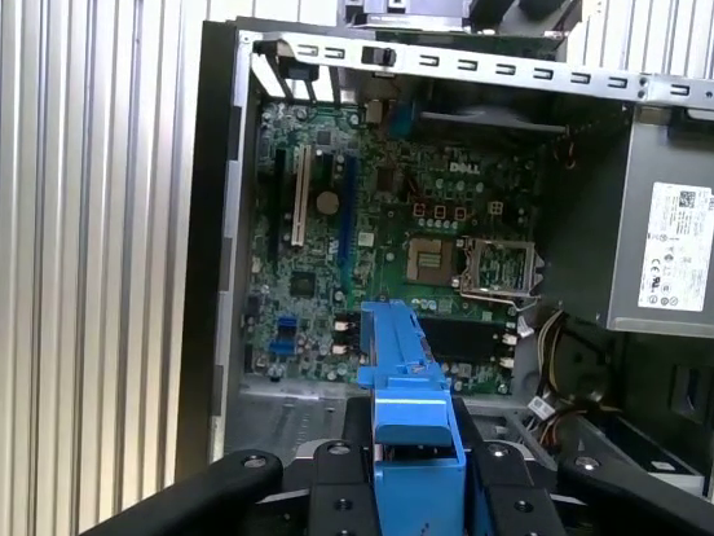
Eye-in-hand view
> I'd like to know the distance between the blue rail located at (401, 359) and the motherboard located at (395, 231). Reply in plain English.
Just about 28.2 cm.
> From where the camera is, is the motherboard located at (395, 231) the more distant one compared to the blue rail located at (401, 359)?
Yes.
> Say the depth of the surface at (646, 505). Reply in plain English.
I'd say 9.7 cm.
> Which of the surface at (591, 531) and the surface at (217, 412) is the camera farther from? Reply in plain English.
I think the surface at (217, 412).
